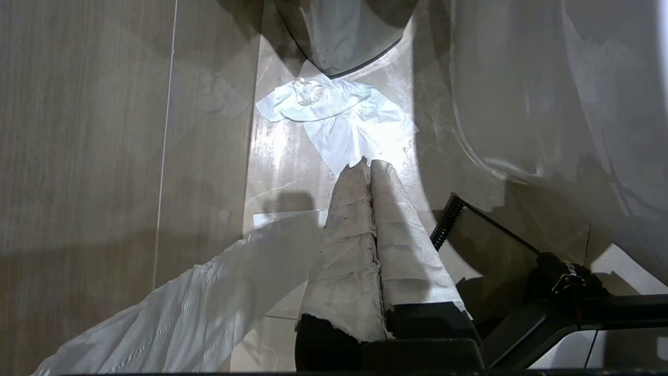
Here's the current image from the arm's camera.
Prompt: Estimate how far from the lens the spot at pixel (x=98, y=262) is. (Unit: centimeters)
Response: 25.4 centimetres

Prompt: Compare the spot at pixel (x=204, y=177) with the spot at pixel (x=317, y=99): which one is closer to the camera?
Response: The spot at pixel (x=204, y=177)

Prompt: Quick one: depth of the spot at pixel (x=458, y=25) (centimeters)?
Response: 56.4 centimetres

